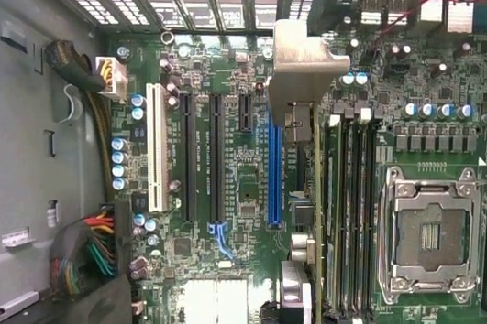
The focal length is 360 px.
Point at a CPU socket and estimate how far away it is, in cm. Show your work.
Pixel: (430, 217)
Endpoints: (427, 292), (430, 179)
Apparent span = sqrt((430 - 427)^2 + (292 - 179)^2) = 113 px
True span ≈ 8.4 cm
Depth = focal length * true span / apparent span = 360 * 8.4 / 113 = 26.8 cm
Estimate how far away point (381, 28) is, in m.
0.246
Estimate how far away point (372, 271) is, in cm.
26.9
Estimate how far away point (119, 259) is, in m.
0.240
